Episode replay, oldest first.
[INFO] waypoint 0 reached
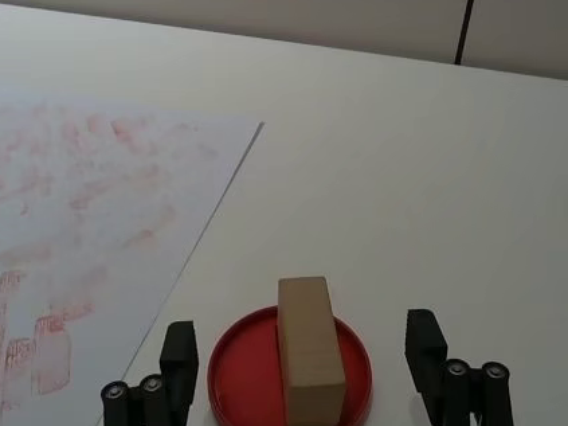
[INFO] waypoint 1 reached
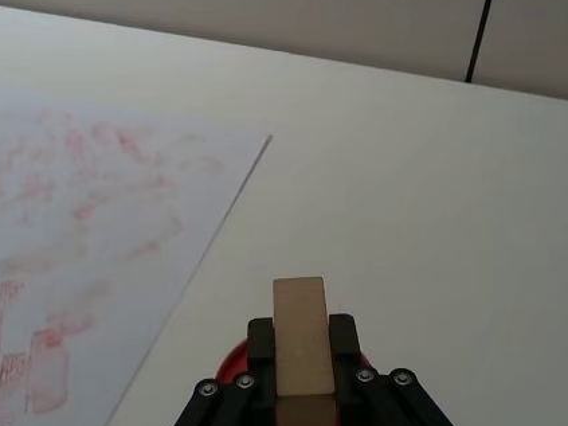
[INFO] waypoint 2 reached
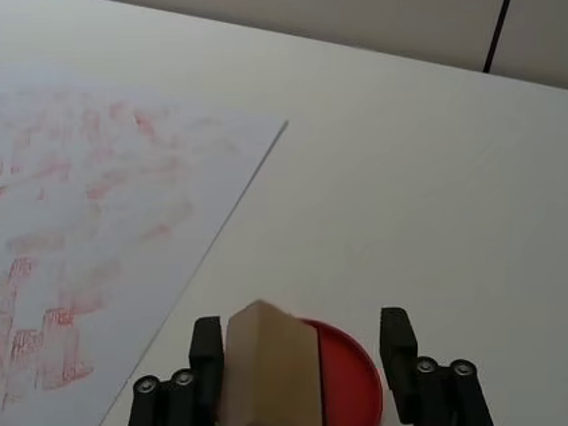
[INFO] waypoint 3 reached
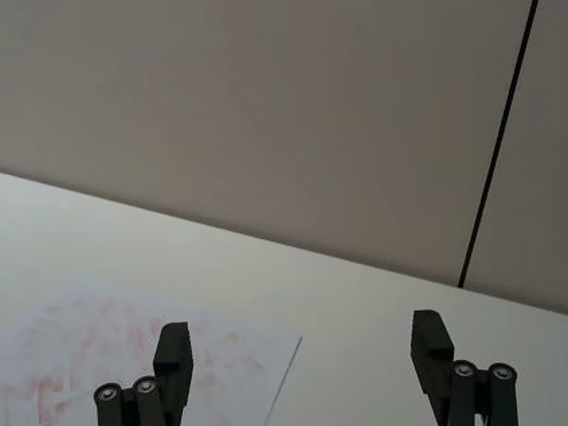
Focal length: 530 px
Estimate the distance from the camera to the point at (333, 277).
Close to 50.0 cm.
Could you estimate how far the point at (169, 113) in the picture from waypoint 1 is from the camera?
It's roughly 37.2 cm from the lens.
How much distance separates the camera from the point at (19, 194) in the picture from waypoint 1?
Around 30.2 cm.
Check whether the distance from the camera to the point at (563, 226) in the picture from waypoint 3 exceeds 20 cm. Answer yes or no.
yes
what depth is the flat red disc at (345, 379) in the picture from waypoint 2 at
The flat red disc at (345, 379) in the picture from waypoint 2 sits about 20.7 cm away.
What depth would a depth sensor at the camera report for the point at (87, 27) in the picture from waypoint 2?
44.3 cm.
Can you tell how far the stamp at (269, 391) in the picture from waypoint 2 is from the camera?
Roughly 15.6 cm.
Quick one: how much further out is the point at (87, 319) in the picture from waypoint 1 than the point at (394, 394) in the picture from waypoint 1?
The point at (87, 319) in the picture from waypoint 1 sits 9.5 cm further back.
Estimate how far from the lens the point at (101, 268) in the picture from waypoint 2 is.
Close to 25.8 cm.
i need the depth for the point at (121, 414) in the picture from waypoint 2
It's roughly 20.7 cm from the lens.
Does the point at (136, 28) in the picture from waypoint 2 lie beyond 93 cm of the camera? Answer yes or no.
no
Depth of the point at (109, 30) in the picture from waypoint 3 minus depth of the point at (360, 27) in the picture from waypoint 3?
It's 7.2 cm deeper.
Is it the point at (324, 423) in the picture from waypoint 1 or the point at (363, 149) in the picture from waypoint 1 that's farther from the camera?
I think the point at (363, 149) in the picture from waypoint 1.
